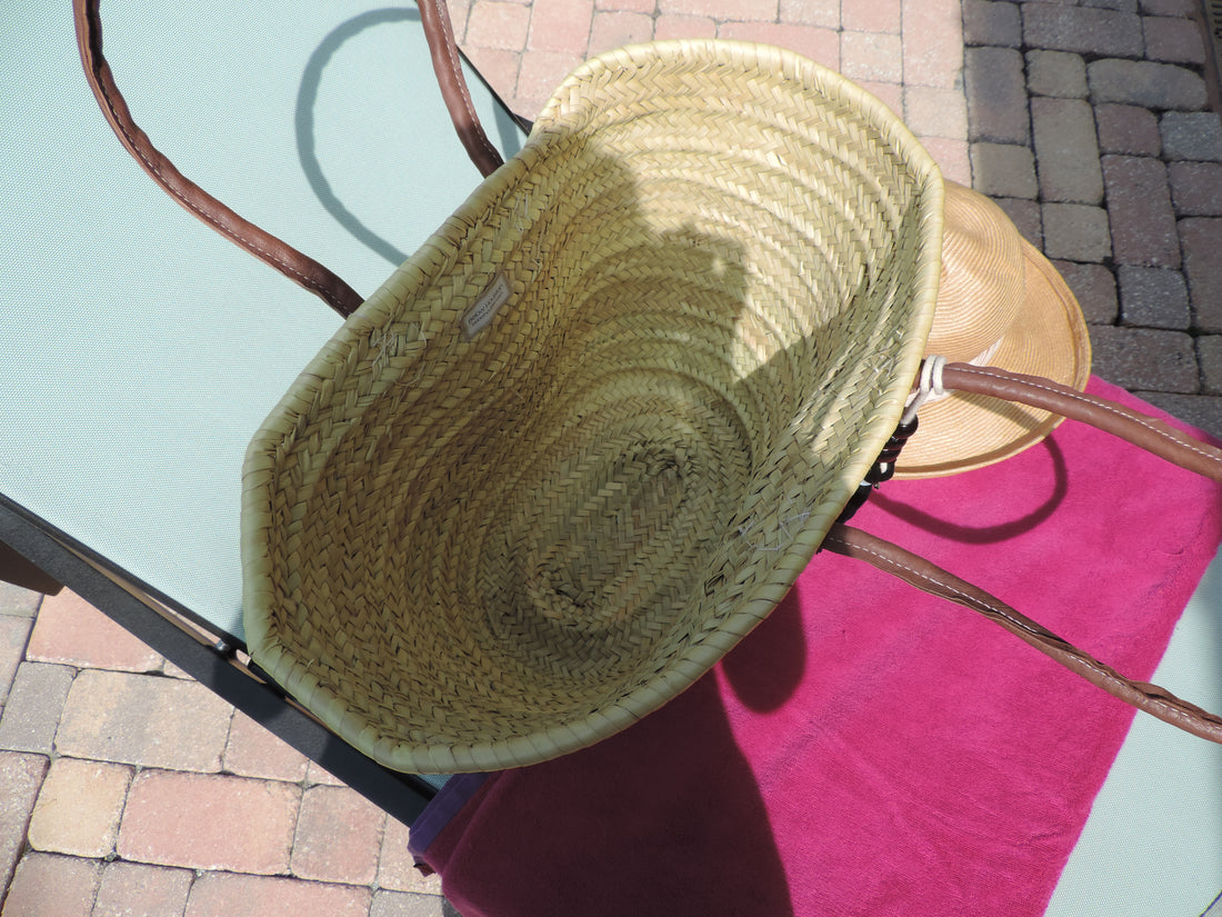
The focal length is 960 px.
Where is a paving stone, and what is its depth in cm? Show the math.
Pixel: (210, 821)
Edges: (124, 817), (293, 827)
Size in the image = √((293 - 124)² + (827 - 817)²) = 169 px
Real size ≈ 18.0 cm
Distance = focal length · real size / size in the image = 960 · 18.0 / 169 = 102.2 cm
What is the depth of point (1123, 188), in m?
1.28
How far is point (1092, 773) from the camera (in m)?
0.80
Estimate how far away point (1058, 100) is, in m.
1.33
